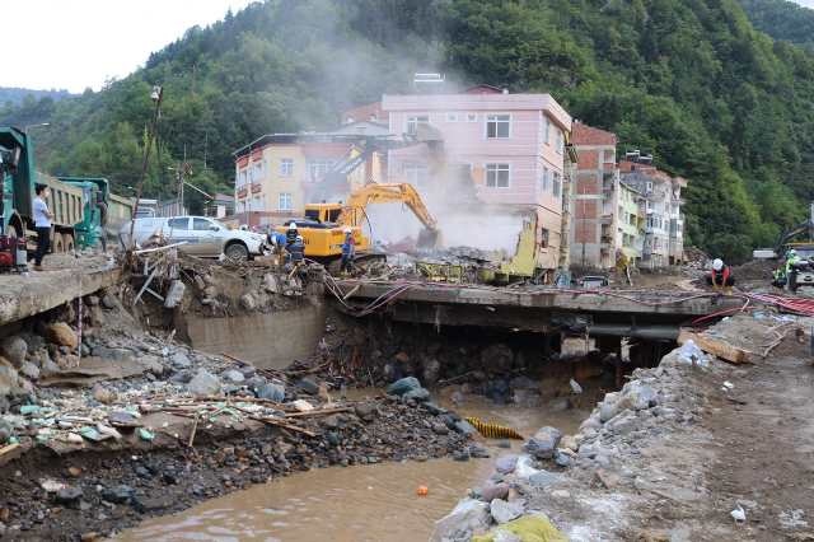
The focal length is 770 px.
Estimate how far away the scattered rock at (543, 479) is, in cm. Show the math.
Endpoints: (529, 479), (558, 479)
True size ≈ 21.4 cm
Size in pixels = 558 − 529 = 29 px
Depth = focal length × true size / size in pixels = 770 × 21.4 / 29 = 568.2 cm
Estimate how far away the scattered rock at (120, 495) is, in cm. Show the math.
Endpoints: (101, 493), (135, 493)
True size ≈ 38.3 cm
Size in pixels = 135 − 101 = 34 px
Depth = focal length × true size / size in pixels = 770 × 38.3 / 34 = 867.4 cm
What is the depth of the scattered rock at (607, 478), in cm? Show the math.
Endpoints: (595, 479), (619, 479)
True size ≈ 17.5 cm
Size in pixels = 619 − 595 = 24 px
Depth = focal length × true size / size in pixels = 770 × 17.5 / 24 = 561.5 cm
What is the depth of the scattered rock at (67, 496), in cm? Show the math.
Endpoints: (54, 496), (82, 496)
True size ≈ 30.4 cm
Size in pixels = 82 − 54 = 28 px
Depth = focal length × true size / size in pixels = 770 × 30.4 / 28 = 836.0 cm
